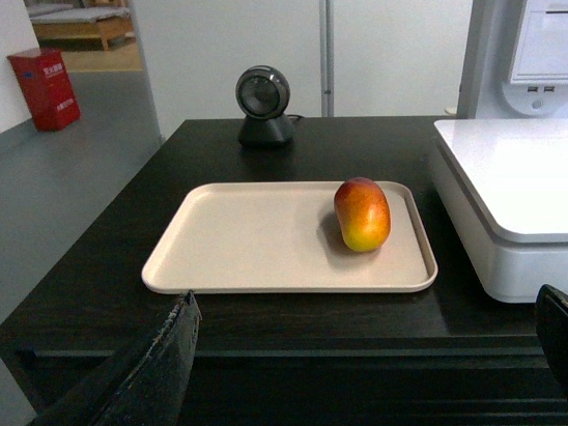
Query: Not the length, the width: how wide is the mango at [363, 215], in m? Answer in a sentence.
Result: The real-world width of the mango at [363, 215] is close to 0.058 m.
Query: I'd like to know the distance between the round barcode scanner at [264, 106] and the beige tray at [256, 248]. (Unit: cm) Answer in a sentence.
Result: Taking depth into account, the round barcode scanner at [264, 106] and the beige tray at [256, 248] are 32.8 cm apart.
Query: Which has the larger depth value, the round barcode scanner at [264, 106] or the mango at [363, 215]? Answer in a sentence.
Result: Between the round barcode scanner at [264, 106] and the mango at [363, 215], the greater distance from the camera belongs to the round barcode scanner.
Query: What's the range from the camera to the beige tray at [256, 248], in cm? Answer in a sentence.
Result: Measured from the camera, the beige tray at [256, 248] is 47.8 cm away.
